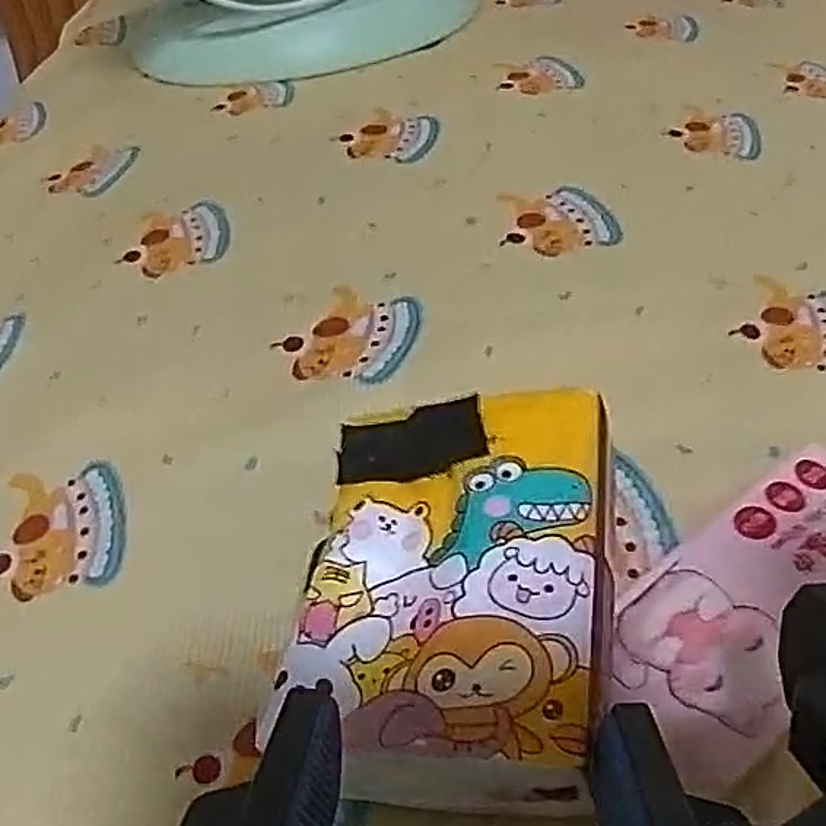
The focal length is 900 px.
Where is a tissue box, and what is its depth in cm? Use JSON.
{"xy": [453, 622], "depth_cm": 13.8}
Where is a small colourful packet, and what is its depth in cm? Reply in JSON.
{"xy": [696, 635], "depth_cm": 15.4}
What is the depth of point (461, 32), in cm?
37.9
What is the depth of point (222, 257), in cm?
25.9
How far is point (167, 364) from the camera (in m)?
0.227
